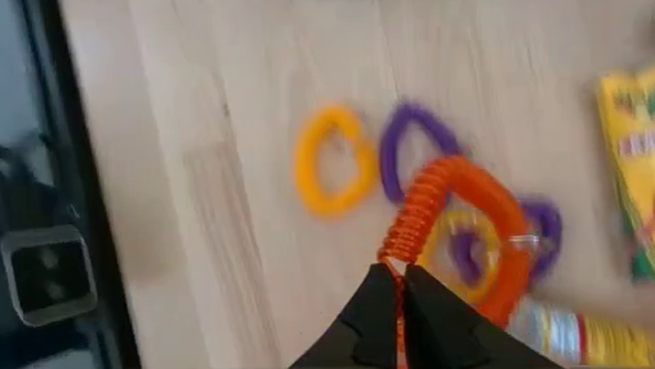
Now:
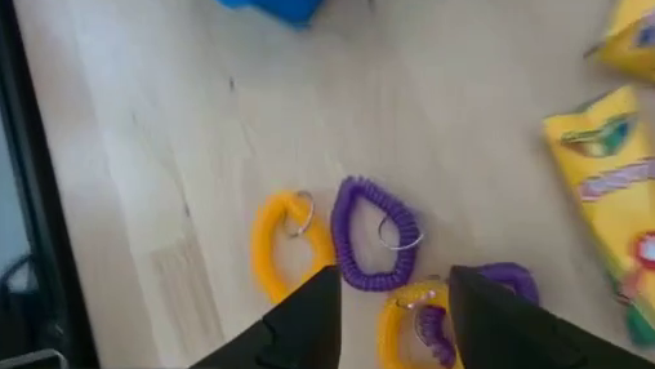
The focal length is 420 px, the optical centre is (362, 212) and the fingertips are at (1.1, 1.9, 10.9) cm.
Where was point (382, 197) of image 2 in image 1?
[434, 124]
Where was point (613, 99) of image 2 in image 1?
out of view
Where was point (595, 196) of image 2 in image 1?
[631, 153]
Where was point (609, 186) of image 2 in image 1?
[646, 146]
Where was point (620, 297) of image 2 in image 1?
[631, 242]
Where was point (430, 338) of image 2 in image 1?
[460, 259]
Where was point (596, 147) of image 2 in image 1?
[640, 109]
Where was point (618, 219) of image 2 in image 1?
[646, 175]
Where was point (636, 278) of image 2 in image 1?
[651, 226]
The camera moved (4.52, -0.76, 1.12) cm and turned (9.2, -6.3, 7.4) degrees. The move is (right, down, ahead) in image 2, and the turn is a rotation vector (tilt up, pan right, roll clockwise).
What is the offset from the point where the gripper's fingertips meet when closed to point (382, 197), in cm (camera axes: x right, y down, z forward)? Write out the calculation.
Same point in image 1: (434, 124)
Lens distortion: small
Without the rotation = (434, 124) rotated by (-9.2, 6.3, -7.4) degrees = (473, 180)
Shift in x = 473 − 382 = 91 px
Pixels from centre = 473 − 362 = 111 px
Depth = (focal length × move right − pixels from centre × move ahead) / shift = (420 × 4.52 − 111 × 1.12) / 91 = (1898.4 − 124.32) / 91 = 1774.08 / 91 = 19.5 cm
Right of the camera = (x − centre x) × depth / focal length = (382 − 362) × 19.5 / 420 = 0.9 cm
Down from the camera = (y − centre y) × depth / focal length = (197 − 212) × 19.5 / 420 = -0.7 cm
From the fingertips = (right, down, depth) − fingertips = (0.9, -0.7, 19.5) − (1.1, 1.9, 10.9) = (-0.2, -2.6, 8.6) cm
Between the fingers? no
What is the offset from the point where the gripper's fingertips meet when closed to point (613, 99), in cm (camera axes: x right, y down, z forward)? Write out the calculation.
Same point in image 1: out of view, so can't triangulate
Depth by eye ≈ 16.1 cm
Right of the camera = (x − centre x) × depth / focal length = (613 − 362) × 16.1 / 420 = 9.6 cm
Down from the camera = (y − centre y) × depth / focal length = (99 − 212) × 16.1 / 420 = -4.3 cm
From the fingertips = (right, down, depth) − fingertips = (9.6, -4.3, 16.1) − (1.1, 1.9, 10.9) = (8.5, -6.2, 5.2) cm
Between the fingers? no
